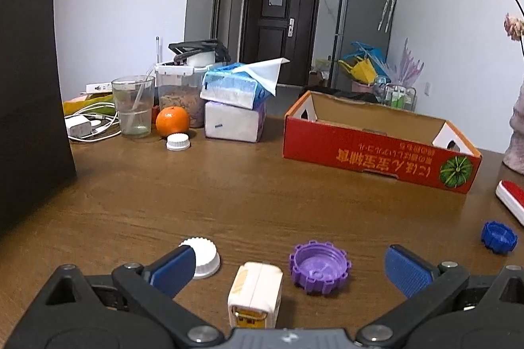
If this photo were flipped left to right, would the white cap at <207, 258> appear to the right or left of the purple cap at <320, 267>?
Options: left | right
right
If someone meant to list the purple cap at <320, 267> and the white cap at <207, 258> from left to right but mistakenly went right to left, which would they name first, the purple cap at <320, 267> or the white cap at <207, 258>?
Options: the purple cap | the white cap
the purple cap
